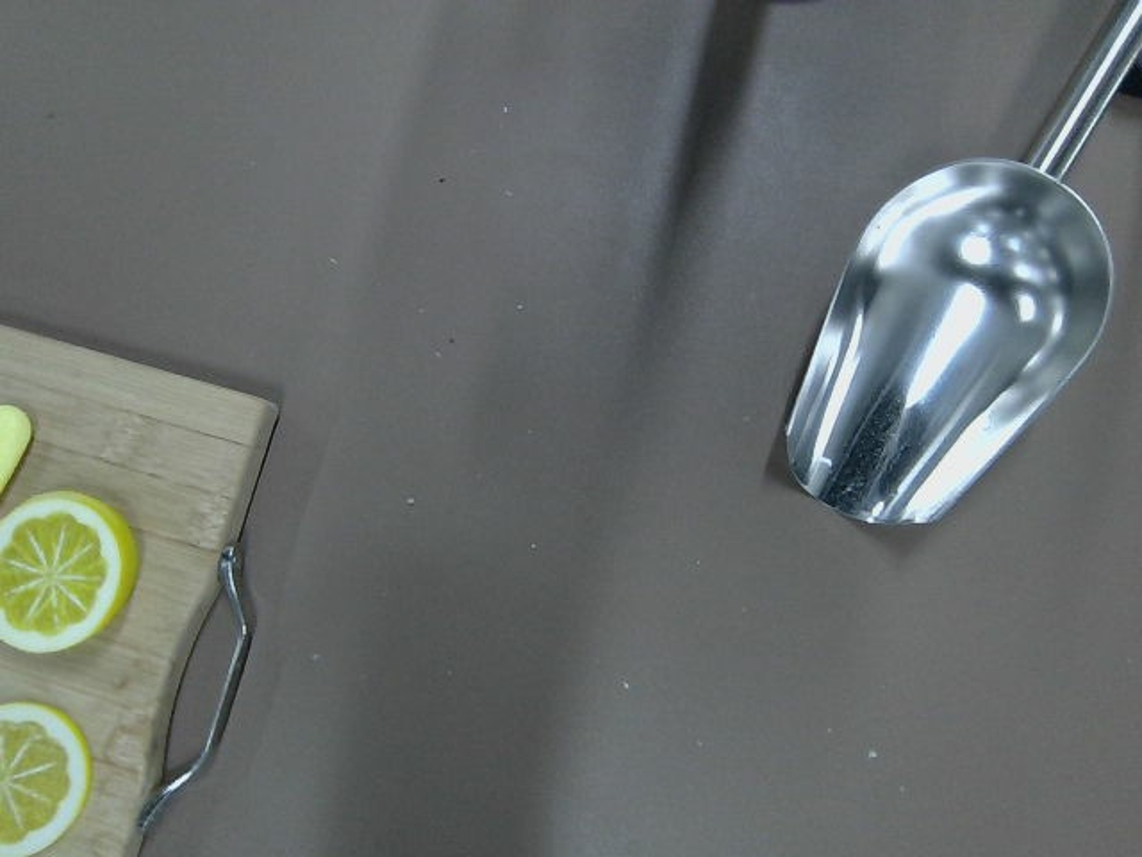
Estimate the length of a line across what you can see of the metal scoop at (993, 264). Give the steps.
Physical size ~ 9.4 cm
Endpoints: (907, 186), (1089, 352)
Size in pixels = sqrt((1089 - 907)**2 + (352 - 186)**2) = 246 px
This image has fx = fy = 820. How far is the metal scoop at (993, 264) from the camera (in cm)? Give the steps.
Depth = focal length * physical size / size in pixels = 820 * 9.4 / 246 = 31.3 cm
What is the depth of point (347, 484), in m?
0.354
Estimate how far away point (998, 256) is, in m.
0.327
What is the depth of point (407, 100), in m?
0.375
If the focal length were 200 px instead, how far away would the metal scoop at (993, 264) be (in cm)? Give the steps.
Depth = focal length * physical size / size in pixels = 200 * 9.4 / 246 = 7.6 cm
